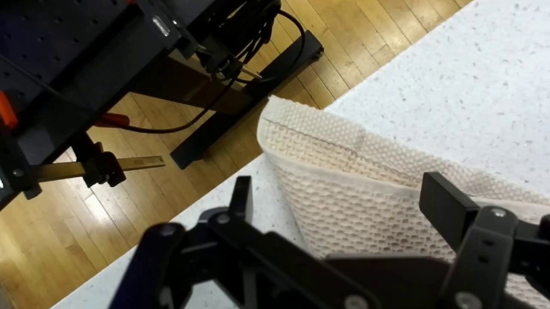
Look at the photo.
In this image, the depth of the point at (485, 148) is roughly 7.4 inches.
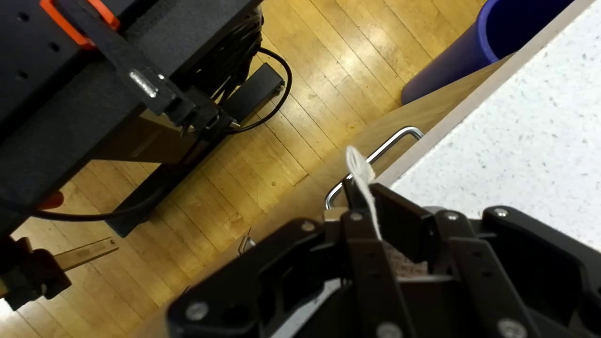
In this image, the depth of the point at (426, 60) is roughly 41.3 inches.
